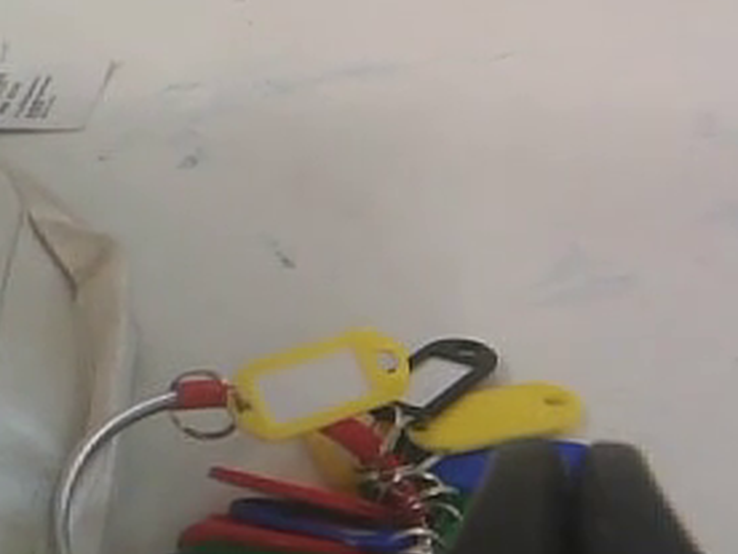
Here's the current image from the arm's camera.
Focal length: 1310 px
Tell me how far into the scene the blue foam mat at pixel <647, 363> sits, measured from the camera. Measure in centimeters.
Not in this picture.
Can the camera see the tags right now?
Yes.
